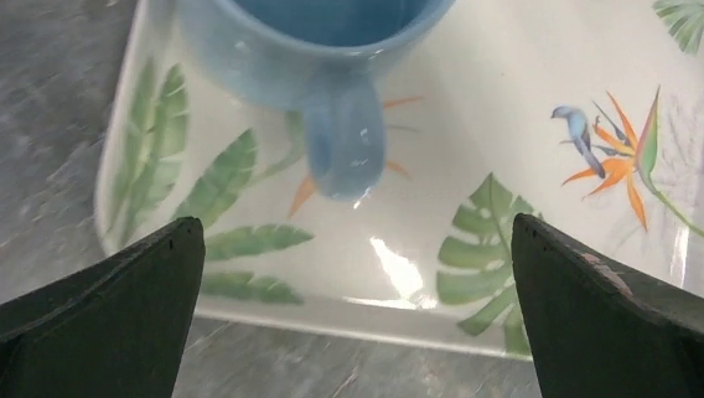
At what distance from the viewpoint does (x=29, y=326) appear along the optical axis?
80mm

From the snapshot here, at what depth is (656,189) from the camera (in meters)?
0.282

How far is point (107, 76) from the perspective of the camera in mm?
218

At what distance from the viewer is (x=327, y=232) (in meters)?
0.238

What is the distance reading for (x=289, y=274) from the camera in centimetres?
23.5

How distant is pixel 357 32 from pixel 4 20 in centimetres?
14.2

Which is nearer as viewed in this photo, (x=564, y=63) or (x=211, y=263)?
(x=211, y=263)

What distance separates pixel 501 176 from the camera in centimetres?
25.7

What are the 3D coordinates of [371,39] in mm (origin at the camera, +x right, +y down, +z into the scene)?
(9, -72, 235)

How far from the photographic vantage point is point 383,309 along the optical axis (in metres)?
0.245

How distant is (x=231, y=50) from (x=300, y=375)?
14.5 centimetres

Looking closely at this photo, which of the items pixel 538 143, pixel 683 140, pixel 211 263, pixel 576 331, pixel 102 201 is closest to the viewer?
pixel 576 331

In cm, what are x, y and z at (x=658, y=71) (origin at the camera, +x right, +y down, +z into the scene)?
(16.5, -6.8, 27.9)

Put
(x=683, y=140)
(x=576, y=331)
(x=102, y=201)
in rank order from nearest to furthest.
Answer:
(x=576, y=331), (x=102, y=201), (x=683, y=140)

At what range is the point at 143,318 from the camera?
0.362ft

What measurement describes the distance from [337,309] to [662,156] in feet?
0.629

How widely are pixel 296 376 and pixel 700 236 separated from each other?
226 mm

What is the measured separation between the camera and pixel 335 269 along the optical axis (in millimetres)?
240

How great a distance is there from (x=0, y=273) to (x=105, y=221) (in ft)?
0.162

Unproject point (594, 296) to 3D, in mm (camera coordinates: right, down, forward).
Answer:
(44, 18, 97)

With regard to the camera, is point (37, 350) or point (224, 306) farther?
point (224, 306)

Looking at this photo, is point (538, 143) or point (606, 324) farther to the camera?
point (538, 143)
